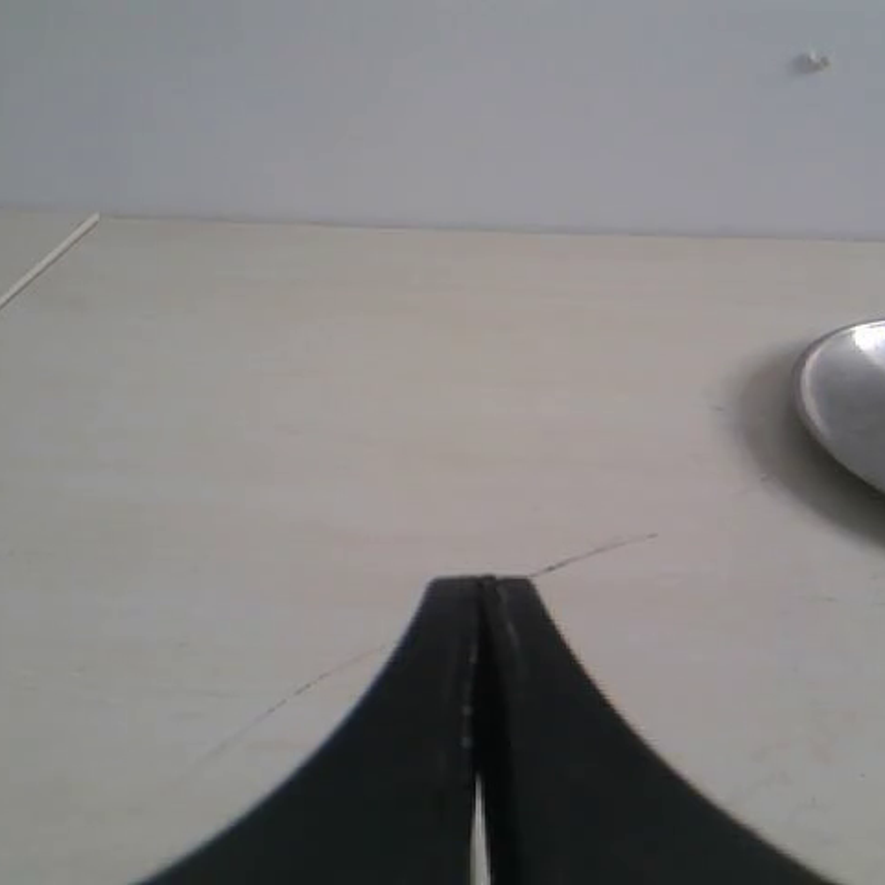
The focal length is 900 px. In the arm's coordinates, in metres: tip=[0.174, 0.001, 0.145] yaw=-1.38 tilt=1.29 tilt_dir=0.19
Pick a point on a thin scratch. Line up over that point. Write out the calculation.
Thin scratch: at (600, 550)
Where the gripper would land: below the picture
Gap right in the picture ≈ 0.049 m
Gap up in the picture ≈ 0.199 m
Picture right, in the arm's axes = (cos(yaw), sin(yaw)) = (cos(-1.38), sin(-1.38)) = (0.190, -0.982)
Picture up, in the arm's axes = (-sin(yaw), cos(yaw)) = (0.982, 0.190)
Move = gap right × picture right + gap up × picture up = 0.049 × (0.190, -0.982) + 0.199 × (0.982, 0.190) = (0.205, -0.010) m
Goal = tip + move = (0.174, 0.001) + (0.205, -0.010) = (0.379, -0.009) m
Distance to move = √(0.205² + (-0.010)²) = 0.205 m
Lined up before the move (within 0.02 m)? 0.205 ≥ 0.02, so no
